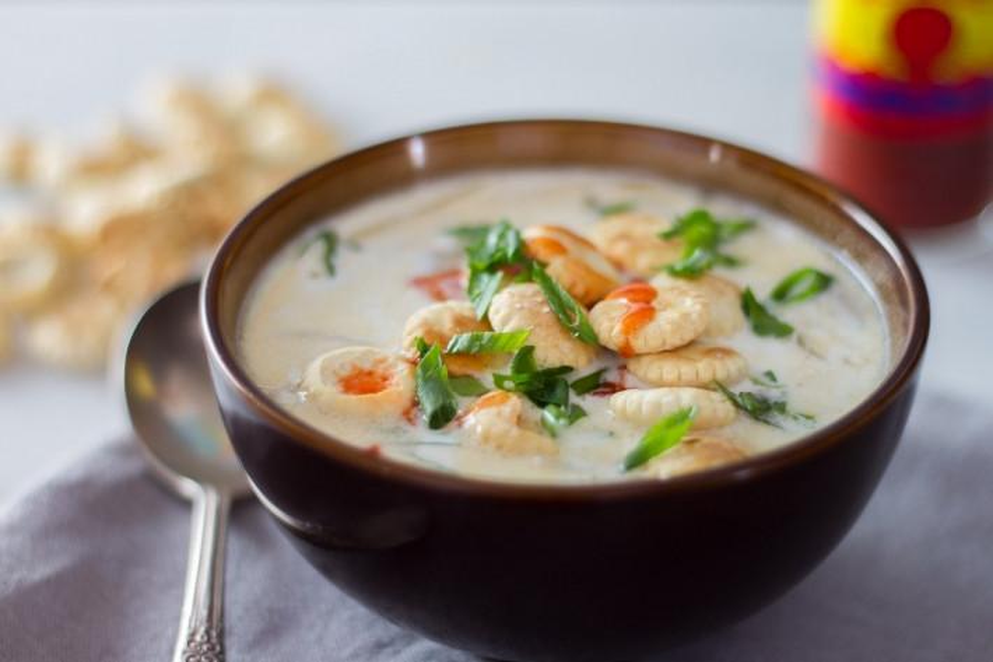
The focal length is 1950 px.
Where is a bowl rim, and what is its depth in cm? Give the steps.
Pixel: (586, 489)
Opposite edges: (206, 343), (927, 332)
Span in pixels = √((927 - 206)² + (343 - 332)²) = 721 px
Real span ≈ 14.0 cm
Distance from the camera = focal length × real span / span in pixels = 1950 × 14.0 / 721 = 37.9 cm
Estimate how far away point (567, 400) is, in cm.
40.4
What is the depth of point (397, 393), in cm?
40.1
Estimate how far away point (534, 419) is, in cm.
40.0
